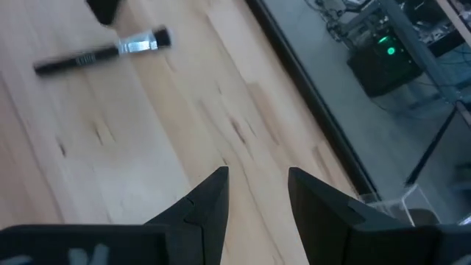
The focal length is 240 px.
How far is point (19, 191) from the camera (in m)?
0.16
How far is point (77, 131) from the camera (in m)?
0.19
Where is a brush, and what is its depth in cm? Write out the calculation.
Pixel: (103, 54)
Opposite edges: (36, 73), (169, 35)
Size in pixels = √((169 - 36)² + (73 - 35)²) = 138 px
Actual size ≈ 13.4 cm
Depth = focal length · actual size / size in pixels = 240 · 13.4 / 138 = 23.3 cm
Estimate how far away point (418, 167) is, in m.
2.36
